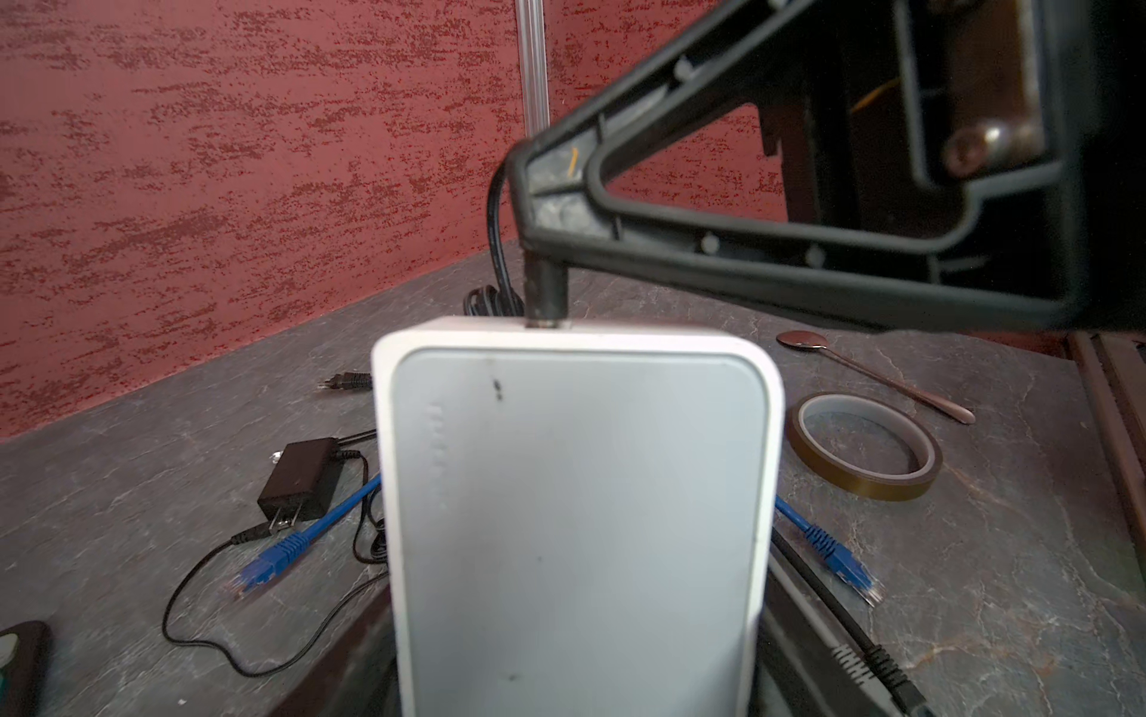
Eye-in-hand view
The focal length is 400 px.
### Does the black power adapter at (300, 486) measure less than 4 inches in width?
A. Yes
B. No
A

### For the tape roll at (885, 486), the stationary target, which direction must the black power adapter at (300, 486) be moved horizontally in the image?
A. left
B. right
B

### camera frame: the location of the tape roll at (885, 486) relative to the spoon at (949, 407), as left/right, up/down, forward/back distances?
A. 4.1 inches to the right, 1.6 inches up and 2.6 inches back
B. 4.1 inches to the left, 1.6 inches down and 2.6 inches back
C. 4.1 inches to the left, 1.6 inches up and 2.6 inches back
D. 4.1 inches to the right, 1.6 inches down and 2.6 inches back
B

